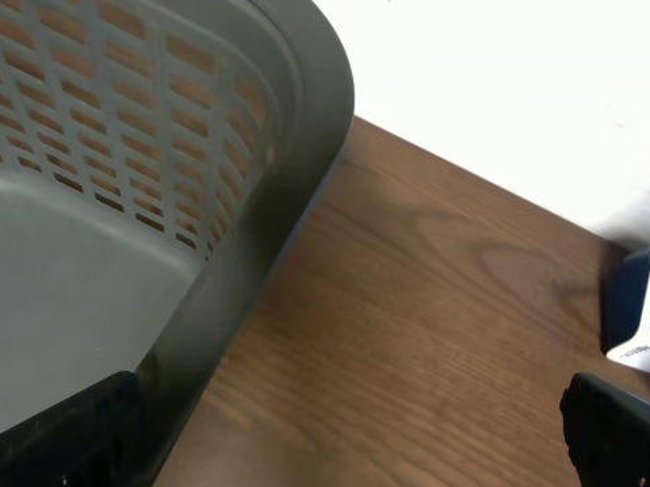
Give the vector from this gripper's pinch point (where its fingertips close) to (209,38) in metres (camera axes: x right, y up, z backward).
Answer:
(-0.053, 0.121, -0.093)

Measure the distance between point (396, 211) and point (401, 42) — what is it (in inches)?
6.71

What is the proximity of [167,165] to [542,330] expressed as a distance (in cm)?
40.1

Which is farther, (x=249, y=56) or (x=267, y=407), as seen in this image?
(x=267, y=407)

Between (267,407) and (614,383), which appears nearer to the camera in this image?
(267,407)

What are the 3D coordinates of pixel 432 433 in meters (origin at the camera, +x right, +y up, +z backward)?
(0.097, -0.171, -0.390)

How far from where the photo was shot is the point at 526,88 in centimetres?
41.2

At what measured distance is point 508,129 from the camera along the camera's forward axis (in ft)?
1.505

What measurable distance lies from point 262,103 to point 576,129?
14.49 inches

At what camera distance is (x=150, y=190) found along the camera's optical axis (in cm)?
32.6

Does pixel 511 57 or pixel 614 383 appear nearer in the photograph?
pixel 511 57

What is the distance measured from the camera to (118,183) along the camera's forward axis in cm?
33.7

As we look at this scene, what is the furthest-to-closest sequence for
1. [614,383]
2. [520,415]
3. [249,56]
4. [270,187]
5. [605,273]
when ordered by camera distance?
[605,273] > [614,383] > [520,415] > [249,56] > [270,187]

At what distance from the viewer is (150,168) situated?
299 mm

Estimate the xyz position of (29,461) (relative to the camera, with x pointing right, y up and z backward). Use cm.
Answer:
(-4.5, -3.3, -6.9)

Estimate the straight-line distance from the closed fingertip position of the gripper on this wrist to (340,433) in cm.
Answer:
30.7

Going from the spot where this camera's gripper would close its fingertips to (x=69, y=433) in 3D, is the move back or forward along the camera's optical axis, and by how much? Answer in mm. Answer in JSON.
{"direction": "back", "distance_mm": 18}

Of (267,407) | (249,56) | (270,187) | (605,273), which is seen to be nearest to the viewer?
(270,187)

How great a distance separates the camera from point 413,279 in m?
0.450

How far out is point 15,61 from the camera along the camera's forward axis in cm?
26.2

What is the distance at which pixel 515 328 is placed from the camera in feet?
1.483

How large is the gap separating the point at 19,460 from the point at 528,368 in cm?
45.7

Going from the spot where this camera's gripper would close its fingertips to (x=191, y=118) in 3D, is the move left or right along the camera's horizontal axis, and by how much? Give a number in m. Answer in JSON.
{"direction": "left", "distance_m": 0.075}

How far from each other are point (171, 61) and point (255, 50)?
5.3cm

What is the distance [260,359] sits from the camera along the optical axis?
0.386 metres

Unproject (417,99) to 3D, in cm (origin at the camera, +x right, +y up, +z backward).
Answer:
(10.1, 15.7, -47.3)

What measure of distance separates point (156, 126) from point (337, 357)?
0.248m
